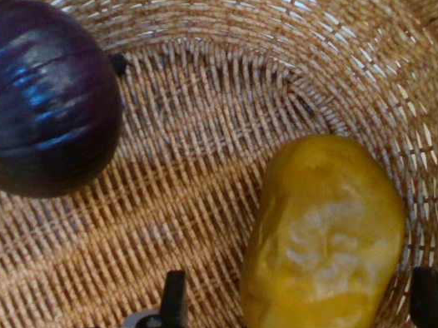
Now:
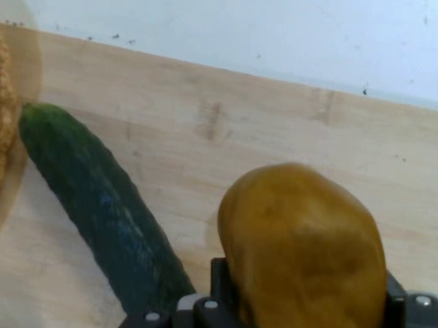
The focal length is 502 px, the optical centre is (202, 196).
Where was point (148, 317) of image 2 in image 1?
on the gripper
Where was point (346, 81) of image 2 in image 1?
out of view
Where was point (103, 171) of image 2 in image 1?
out of view
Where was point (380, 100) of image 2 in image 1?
out of view
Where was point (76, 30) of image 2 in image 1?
out of view
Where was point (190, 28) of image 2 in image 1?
out of view
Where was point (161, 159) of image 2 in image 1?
out of view
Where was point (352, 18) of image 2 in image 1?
out of view
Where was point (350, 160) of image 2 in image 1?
out of view
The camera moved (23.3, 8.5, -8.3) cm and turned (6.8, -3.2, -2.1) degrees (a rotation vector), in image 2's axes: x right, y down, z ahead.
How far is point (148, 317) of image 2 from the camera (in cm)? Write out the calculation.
Match in image 1: it moves with the camera, so can't triangulate
Depth by eye ≈ 13.2 cm
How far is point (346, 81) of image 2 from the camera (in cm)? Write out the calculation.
Match in image 1: out of view, so can't triangulate
Depth by eye ≈ 31.0 cm
